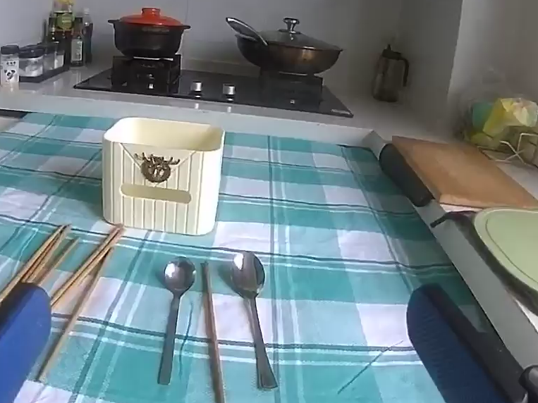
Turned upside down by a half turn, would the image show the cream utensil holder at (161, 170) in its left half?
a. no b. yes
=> a.
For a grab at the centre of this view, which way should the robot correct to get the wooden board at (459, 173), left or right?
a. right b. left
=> a.
